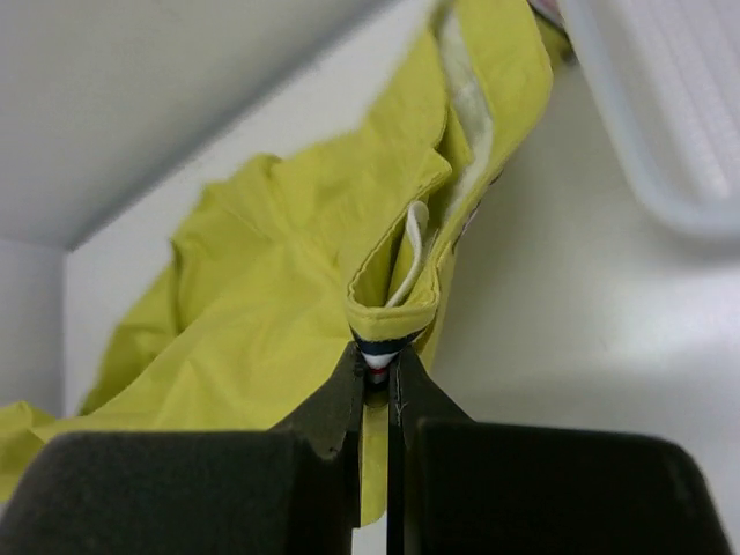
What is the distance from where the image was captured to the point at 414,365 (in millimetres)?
116

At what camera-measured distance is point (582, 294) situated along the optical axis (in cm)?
33.4

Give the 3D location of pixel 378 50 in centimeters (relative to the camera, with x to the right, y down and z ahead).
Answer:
(0.3, -24.6, 48.2)

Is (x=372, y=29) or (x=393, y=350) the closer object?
(x=393, y=350)

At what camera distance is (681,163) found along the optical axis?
299mm

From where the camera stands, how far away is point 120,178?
738 millimetres

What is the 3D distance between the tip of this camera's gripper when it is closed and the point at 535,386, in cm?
23.8

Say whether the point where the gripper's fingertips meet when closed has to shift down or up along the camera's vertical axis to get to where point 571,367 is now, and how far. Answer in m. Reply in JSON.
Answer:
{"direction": "down", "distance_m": 0.040}

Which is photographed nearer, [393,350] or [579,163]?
[393,350]

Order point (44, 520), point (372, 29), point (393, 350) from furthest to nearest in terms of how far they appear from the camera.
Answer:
point (372, 29)
point (393, 350)
point (44, 520)

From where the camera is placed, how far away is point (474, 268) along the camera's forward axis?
0.386 m

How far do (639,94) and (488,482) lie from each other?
0.374 meters

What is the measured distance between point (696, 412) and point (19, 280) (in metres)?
1.070

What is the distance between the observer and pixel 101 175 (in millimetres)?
720

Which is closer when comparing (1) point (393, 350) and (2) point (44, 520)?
(2) point (44, 520)

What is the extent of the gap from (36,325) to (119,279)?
0.290 meters

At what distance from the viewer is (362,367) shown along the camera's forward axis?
0.396ft

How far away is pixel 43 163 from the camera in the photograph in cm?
67.1

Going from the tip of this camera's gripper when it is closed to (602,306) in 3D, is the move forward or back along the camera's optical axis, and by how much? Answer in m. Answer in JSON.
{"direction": "forward", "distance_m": 0.176}

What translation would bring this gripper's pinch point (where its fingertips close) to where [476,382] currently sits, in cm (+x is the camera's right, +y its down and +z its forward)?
(8.5, 6.0, 22.2)

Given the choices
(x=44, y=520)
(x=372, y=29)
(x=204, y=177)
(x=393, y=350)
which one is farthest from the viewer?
(x=204, y=177)

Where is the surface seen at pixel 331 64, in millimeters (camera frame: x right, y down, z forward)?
(-51, -250, 522)

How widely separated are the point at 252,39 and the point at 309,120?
0.121 metres

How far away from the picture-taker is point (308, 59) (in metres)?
0.565

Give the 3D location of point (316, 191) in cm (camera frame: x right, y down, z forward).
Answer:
(-5.4, -8.1, 41.1)

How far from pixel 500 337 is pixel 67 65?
1.875ft

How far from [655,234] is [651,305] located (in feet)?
0.164
